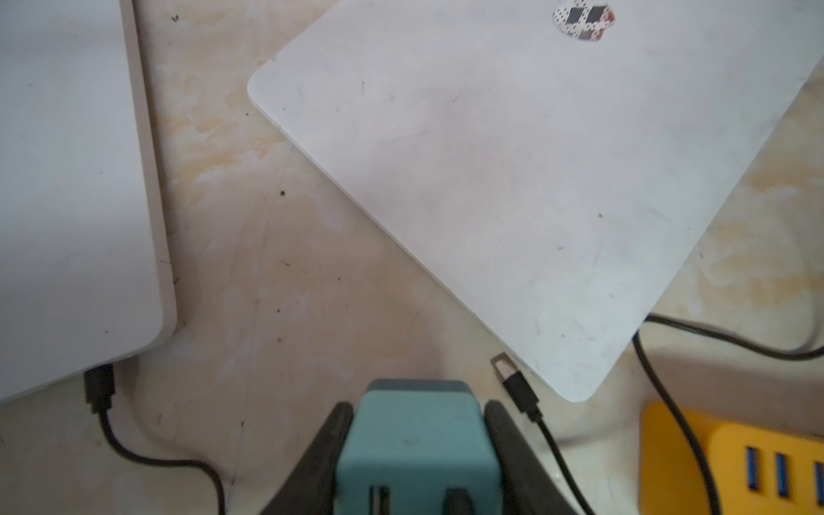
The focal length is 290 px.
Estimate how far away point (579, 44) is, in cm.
14.9
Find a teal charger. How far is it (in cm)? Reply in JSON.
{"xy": [419, 451], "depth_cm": 6.8}
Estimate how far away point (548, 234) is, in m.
0.128
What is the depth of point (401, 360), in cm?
13.0
